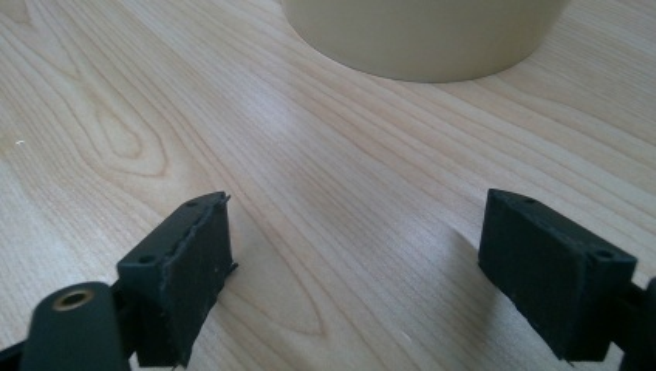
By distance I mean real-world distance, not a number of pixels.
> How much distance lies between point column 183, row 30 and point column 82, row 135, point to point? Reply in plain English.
The direct distance between point column 183, row 30 and point column 82, row 135 works out to 66 millimetres.
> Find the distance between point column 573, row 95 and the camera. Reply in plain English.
In this image, the depth of point column 573, row 95 is roughly 135 millimetres.
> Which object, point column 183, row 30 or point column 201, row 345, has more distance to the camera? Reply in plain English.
Between point column 183, row 30 and point column 201, row 345, the one lying at greater depth is point column 183, row 30.
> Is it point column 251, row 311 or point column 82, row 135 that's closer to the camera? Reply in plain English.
Point column 251, row 311 and point column 82, row 135 differ in depth, and the closer of them is point column 251, row 311.
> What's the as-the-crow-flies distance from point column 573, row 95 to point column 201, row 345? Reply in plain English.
distance from point column 573, row 95 to point column 201, row 345 is roughly 162 millimetres
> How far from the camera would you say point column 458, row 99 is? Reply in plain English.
The depth of point column 458, row 99 is 134 millimetres.
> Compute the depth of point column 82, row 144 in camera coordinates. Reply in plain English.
In this image, the depth of point column 82, row 144 is roughly 123 millimetres.
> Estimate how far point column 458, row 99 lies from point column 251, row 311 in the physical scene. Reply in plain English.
A straight line from point column 251, row 311 to point column 458, row 99 would be 109 millimetres long.
